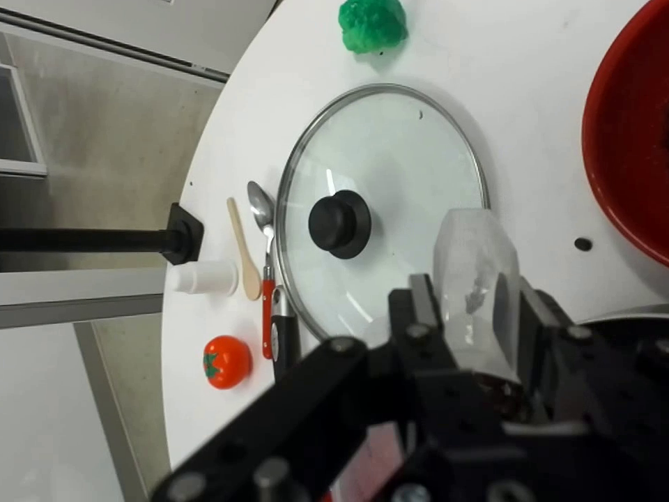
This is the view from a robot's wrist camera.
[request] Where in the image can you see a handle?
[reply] (472, 258)
